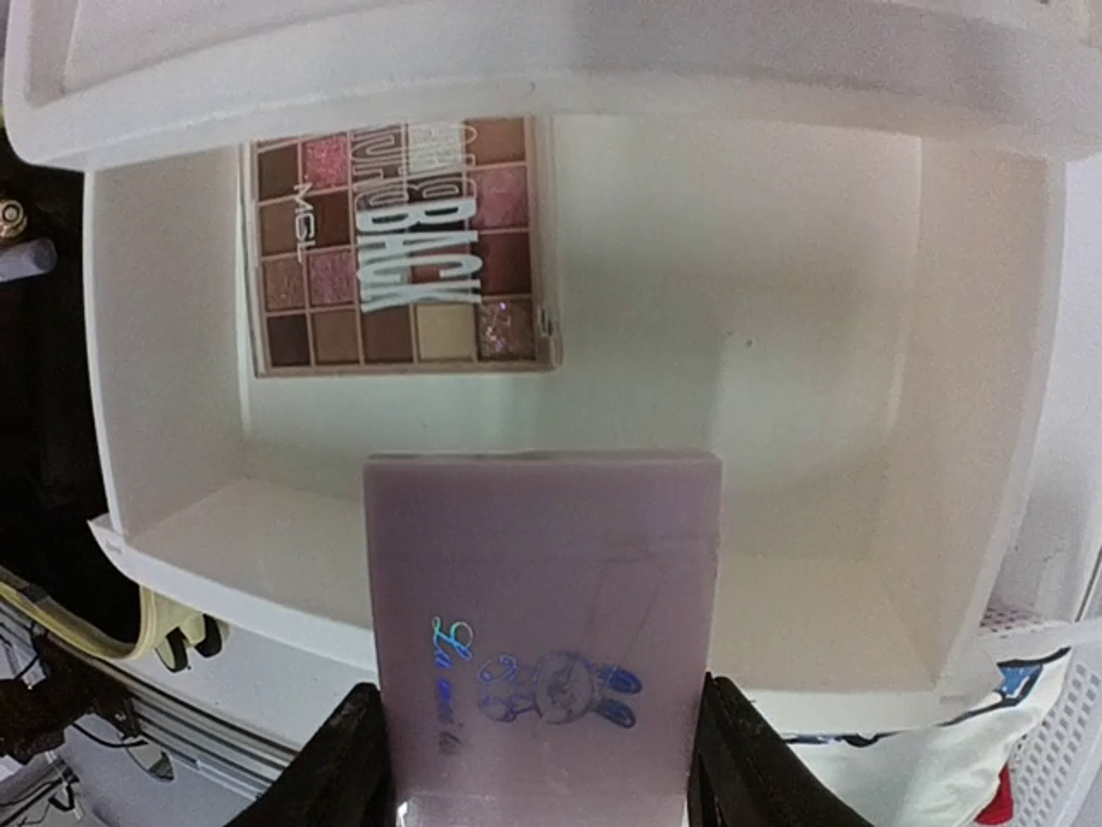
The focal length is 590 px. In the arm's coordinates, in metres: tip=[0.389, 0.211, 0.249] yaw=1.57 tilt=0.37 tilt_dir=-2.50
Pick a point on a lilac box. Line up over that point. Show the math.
Lilac box: pixel (543, 621)
Spot straight below the gripper: (542, 710)
Gap right in the picture ≈ 0.003 m
Gap up in the picture ≈ 0.023 m
Picture right, in the arm's axes = (cos(yaw), sin(yaw)) = (cos(1.57), sin(1.57)) = (0.001, 1.000)
Picture up, in the arm's axes = (-sin(yaw), cos(yaw)) = (-1.000, 0.001)
Move = gap right × picture right + gap up × picture up = 0.003 × (0.001, 1.000) + 0.023 × (-1.000, 0.001) = (-0.023, 0.003) m
Goal = tip + move = (0.389, 0.211) + (-0.023, 0.003) = (0.366, 0.214) m
Distance to move = √((-0.023)² + 0.003²) = 0.023 m
Lined up before moving (within 0.02 m)? 0.023 ≥ 0.02, so no
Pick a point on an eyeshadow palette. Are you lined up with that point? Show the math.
Eyeshadow palette: pixel (400, 242)
Spot straight below the gripper: (542, 710)
Gap right in the picture ≈ -0.061 m
Gap up in the picture ≈ 0.091 m
Picture right, in the arm's axes = (cos(yaw), sin(yaw)) = (cos(1.57), sin(1.57)) = (0.001, 1.000)
Picture up, in the arm's axes = (-sin(yaw), cos(yaw)) = (-1.000, 0.001)
Move = gap right × picture right + gap up × picture up = -0.061 × (0.001, 1.000) + 0.091 × (-1.000, 0.001) = (-0.091, -0.061) m
Goal = tip + move = (0.389, 0.211) + (-0.091, -0.061) = (0.298, 0.150) m
Distance to move = √((-0.091)² + (-0.061)²) = 0.110 m
Lined up (within 0.02 m)? 0.110 ≥ 0.02, so no
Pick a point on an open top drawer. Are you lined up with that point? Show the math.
Open top drawer: pixel (965, 431)
Spot straight below the gripper: (542, 710)
Gap right in the picture ≈ 0.092 m
Gap up in the picture ≈ 0.041 m
Picture right, in the arm's axes = (cos(yaw), sin(yaw)) = (cos(1.57), sin(1.57)) = (0.001, 1.000)
Picture up, in the arm's axes = (-sin(yaw), cos(yaw)) = (-1.000, 0.001)
Move = gap right × picture right + gap up × picture up = 0.092 × (0.001, 1.000) + 0.041 × (-1.000, 0.001) = (-0.041, 0.092) m
Goal = tip + move = (0.389, 0.211) + (-0.041, 0.092) = (0.348, 0.303) m
Distance to move = √((-0.041)² + 0.092²) = 0.101 m
Lined up (within 0.02 m)? 0.101 ≥ 0.02, so no
